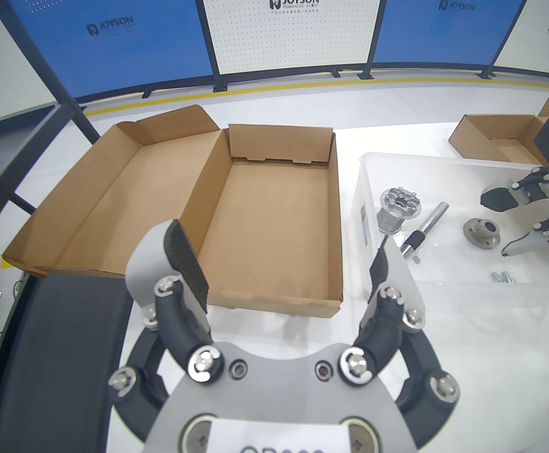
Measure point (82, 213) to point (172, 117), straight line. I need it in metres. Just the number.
0.241

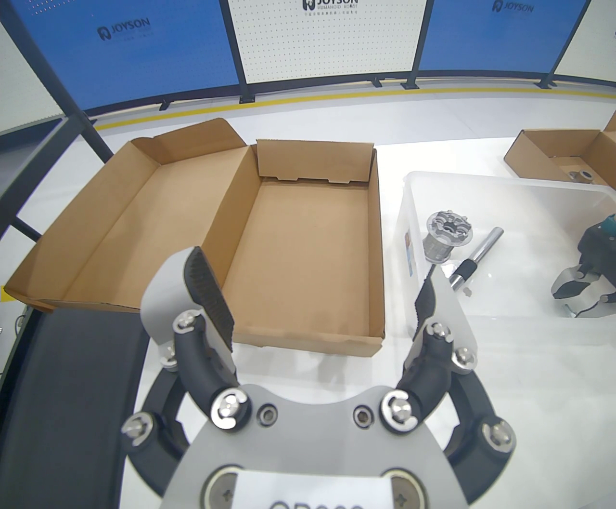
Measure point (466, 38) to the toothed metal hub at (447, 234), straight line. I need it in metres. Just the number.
2.200

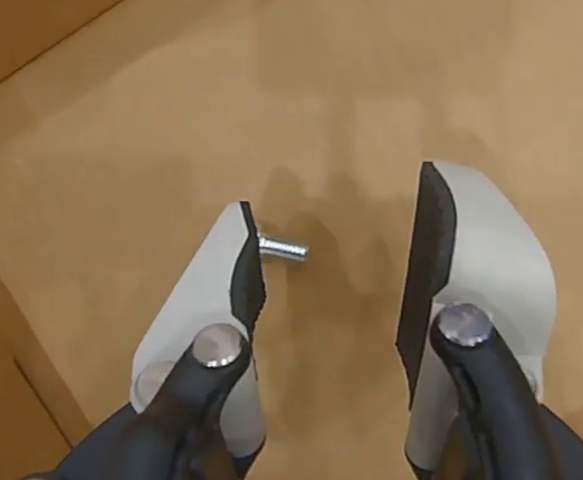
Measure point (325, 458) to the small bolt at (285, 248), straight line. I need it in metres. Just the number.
0.065

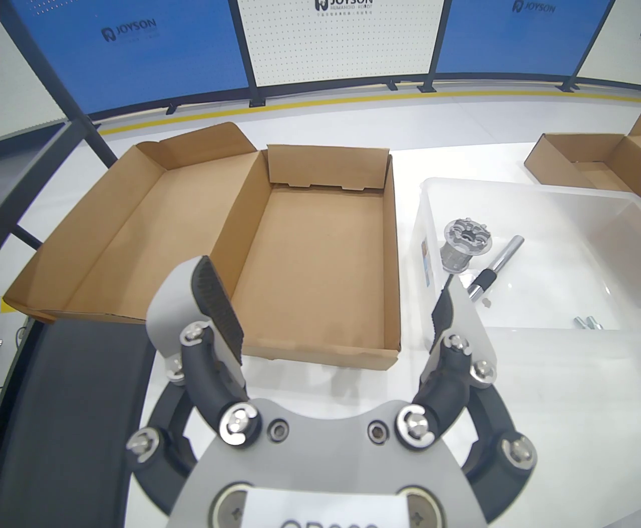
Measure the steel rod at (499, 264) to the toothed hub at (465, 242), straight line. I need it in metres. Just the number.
0.076

